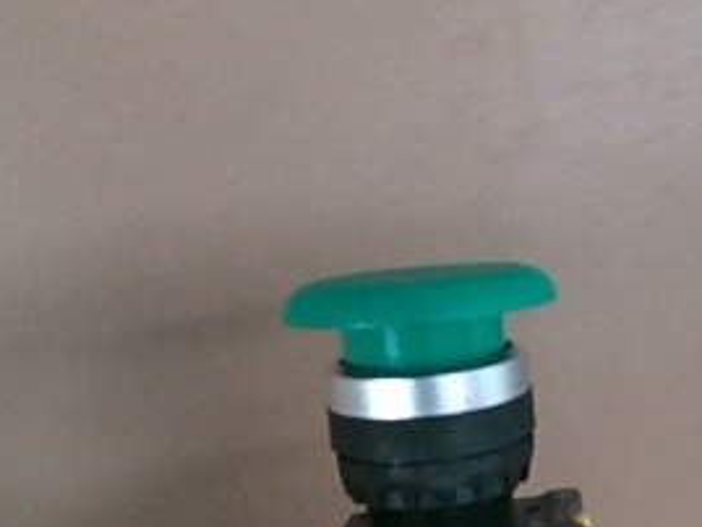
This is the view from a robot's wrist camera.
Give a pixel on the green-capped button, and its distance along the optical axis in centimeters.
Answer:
(426, 426), 13.0 centimetres
